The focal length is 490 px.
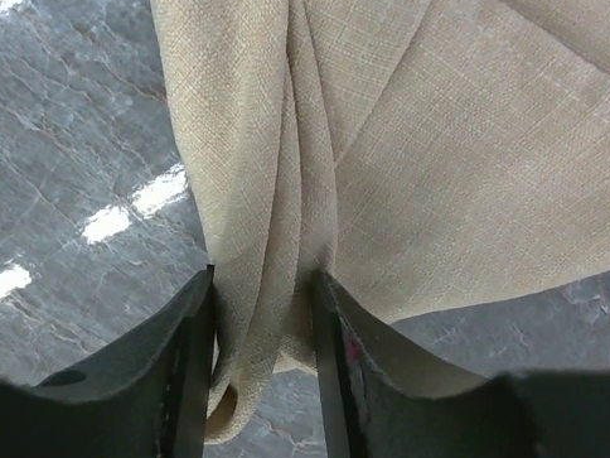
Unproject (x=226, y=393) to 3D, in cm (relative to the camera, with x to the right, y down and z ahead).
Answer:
(-2.3, 4.8, 14.4)

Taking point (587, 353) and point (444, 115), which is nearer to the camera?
point (444, 115)

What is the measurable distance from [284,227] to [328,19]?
0.06 m

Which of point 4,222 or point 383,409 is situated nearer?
point 383,409

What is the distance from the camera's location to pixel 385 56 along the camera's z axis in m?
0.13

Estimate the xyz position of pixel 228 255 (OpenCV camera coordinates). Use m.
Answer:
(-0.021, 0.007, 0.134)

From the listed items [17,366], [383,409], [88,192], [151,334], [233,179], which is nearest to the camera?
[383,409]

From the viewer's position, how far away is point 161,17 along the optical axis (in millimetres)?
116

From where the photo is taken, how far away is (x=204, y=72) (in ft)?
0.39

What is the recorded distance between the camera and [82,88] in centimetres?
14.1

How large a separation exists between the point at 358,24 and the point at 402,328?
11.4 cm

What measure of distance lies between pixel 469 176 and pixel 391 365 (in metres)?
0.09

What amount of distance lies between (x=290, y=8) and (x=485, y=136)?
2.60 inches

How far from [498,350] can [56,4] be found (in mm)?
195

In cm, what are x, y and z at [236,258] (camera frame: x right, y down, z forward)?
(-1.9, 0.8, 13.4)

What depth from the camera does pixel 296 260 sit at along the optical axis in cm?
14.1

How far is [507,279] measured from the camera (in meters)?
0.16

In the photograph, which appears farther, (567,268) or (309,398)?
(309,398)

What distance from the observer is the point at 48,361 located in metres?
0.19

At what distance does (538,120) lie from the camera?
0.14 metres

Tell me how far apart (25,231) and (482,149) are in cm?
14.9

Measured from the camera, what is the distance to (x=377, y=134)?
142 mm

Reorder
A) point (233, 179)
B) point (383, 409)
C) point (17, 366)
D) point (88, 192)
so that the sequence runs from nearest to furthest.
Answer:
point (383, 409) → point (233, 179) → point (88, 192) → point (17, 366)
